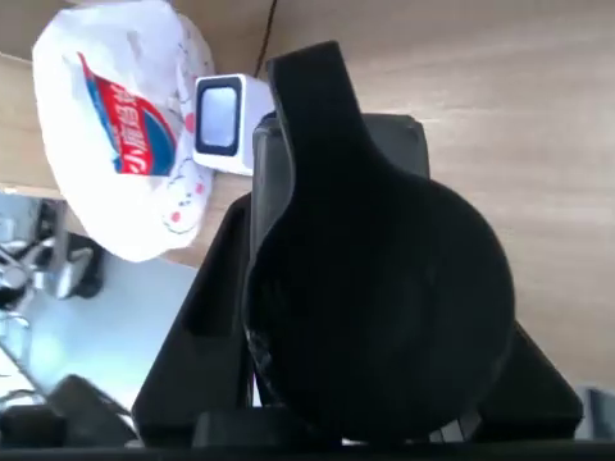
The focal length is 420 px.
Q1. the depth at the spot at pixel (72, 81)? Round it.
A1. 50 centimeters

Q2. how far away is the spot at pixel (26, 258) from the camera in this shot
Round it.
A2. 203 centimeters

Q3. Who's farther from the camera here, the spot at pixel (486, 45) or the spot at pixel (250, 41)?
A3. the spot at pixel (250, 41)

